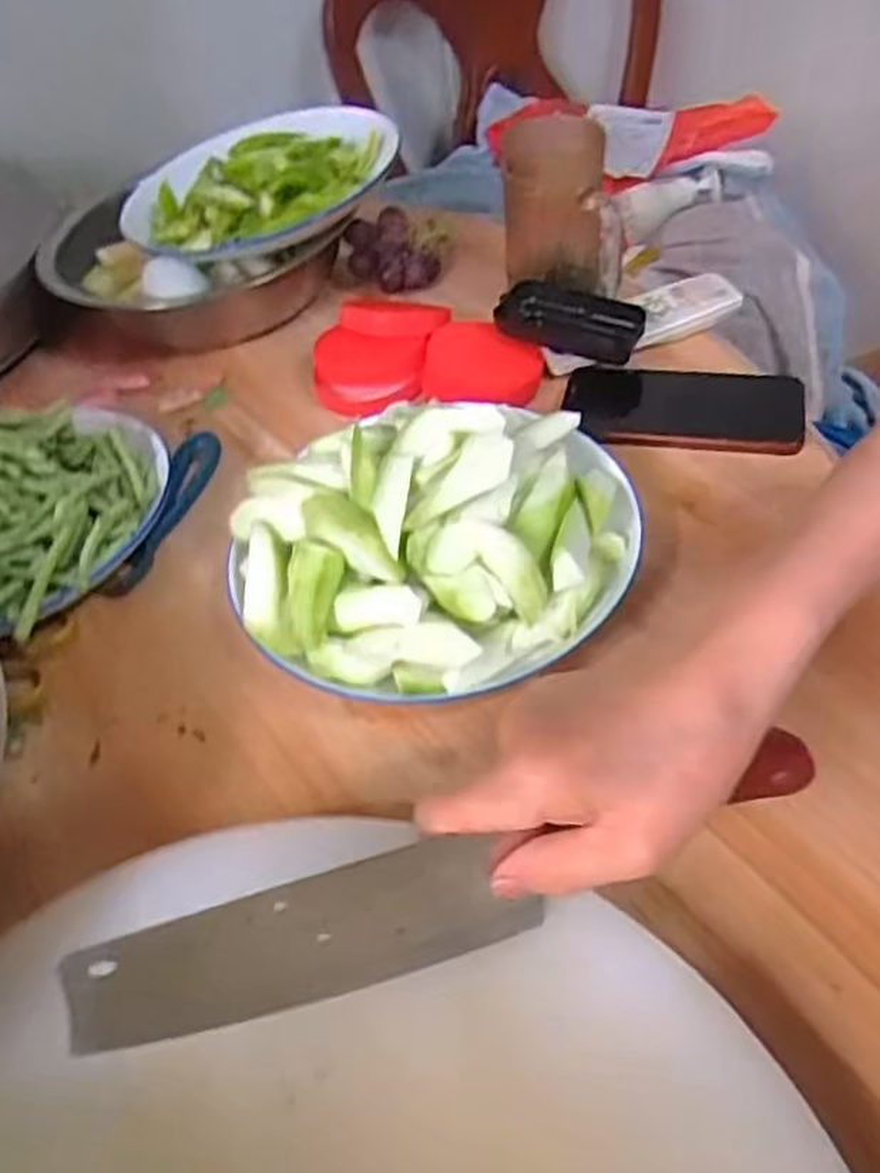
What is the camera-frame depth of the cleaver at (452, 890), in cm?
33.8
